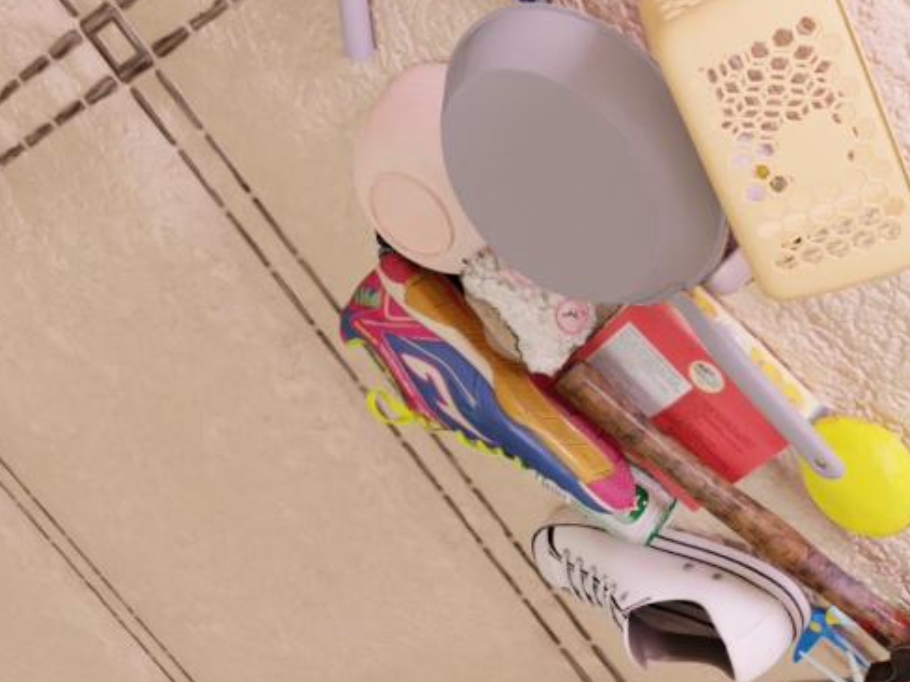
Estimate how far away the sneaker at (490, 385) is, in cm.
118.6
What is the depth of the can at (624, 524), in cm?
123.5
